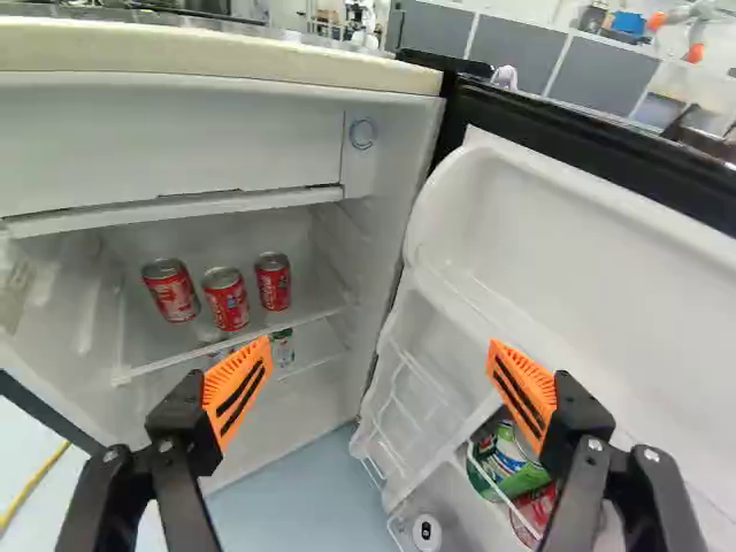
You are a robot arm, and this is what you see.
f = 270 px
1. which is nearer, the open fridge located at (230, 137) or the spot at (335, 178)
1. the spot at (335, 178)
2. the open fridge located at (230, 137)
2. the open fridge located at (230, 137)
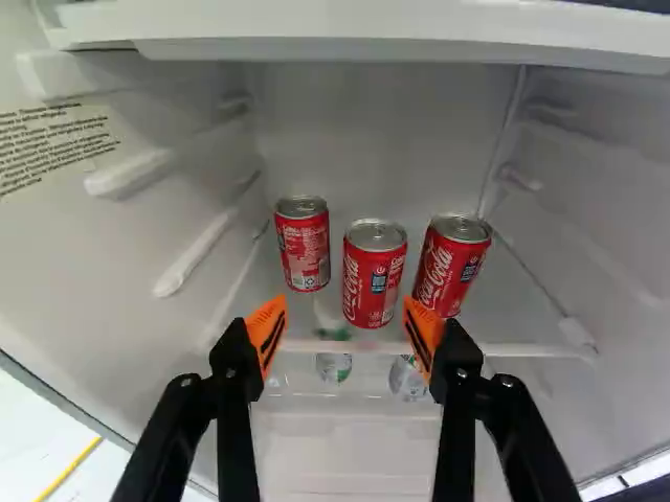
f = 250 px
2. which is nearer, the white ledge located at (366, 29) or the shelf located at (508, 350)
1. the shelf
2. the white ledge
2. the white ledge
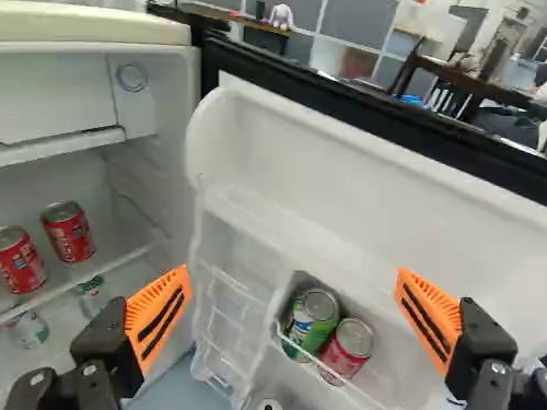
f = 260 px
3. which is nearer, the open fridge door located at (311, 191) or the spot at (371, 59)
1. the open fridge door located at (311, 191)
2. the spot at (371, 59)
1. the open fridge door located at (311, 191)
